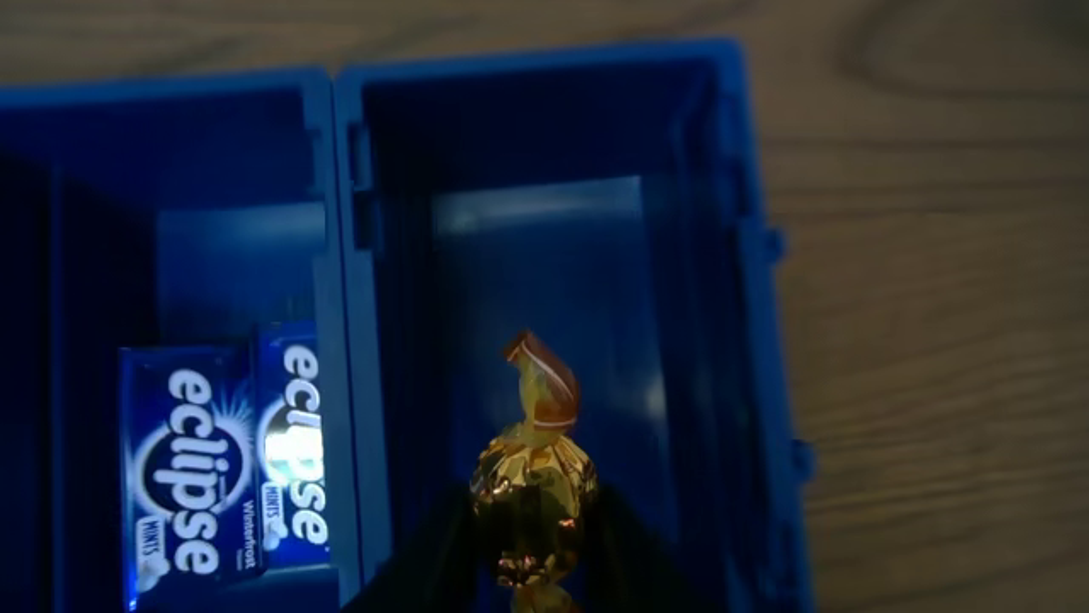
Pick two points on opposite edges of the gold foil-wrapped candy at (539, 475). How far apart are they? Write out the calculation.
Actual span ≈ 1.8 cm
Endpoints: (479, 465), (597, 485)
Span in the image = sqrt((597 - 479)^2 + (485 - 465)^2) = 120 px
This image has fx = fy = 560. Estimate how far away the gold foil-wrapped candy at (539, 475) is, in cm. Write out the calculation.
Distance from the camera = focal length * actual span / span in the image = 560 * 1.8 / 120 = 8.4 cm
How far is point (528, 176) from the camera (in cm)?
20.3
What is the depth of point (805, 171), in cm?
22.7
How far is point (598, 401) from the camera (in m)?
0.206
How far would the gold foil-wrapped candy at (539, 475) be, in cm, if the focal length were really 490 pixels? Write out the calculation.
Distance from the camera = focal length * actual span / span in the image = 490 * 1.8 / 120 = 7.3 cm
